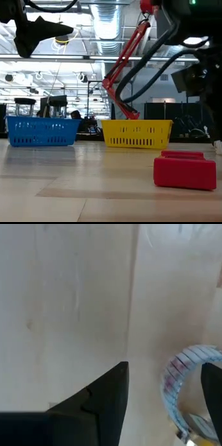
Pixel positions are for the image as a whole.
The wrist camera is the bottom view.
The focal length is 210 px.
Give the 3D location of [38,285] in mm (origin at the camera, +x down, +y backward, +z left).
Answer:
(-23, -103, 33)

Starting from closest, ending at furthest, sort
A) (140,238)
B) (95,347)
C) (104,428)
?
(104,428) < (140,238) < (95,347)

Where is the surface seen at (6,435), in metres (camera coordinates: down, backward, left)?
(0.018, -0.040, 0.018)

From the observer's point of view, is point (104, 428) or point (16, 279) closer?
point (104, 428)

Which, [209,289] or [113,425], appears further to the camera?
[209,289]

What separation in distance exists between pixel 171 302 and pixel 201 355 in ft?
0.10

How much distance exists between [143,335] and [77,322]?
0.115 ft

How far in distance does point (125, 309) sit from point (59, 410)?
0.198ft

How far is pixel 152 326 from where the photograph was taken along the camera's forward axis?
0.360 feet

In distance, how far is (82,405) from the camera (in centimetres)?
6.4

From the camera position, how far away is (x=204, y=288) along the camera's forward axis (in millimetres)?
100

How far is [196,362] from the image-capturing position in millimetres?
100

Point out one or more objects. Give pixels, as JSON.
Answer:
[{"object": "clear ring", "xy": [213, 355]}]

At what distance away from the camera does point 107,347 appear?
0.12m

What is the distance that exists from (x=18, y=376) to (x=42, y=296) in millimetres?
49

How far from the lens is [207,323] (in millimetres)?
108

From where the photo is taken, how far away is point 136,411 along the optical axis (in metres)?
0.14

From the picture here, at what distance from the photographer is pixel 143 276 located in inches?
3.91
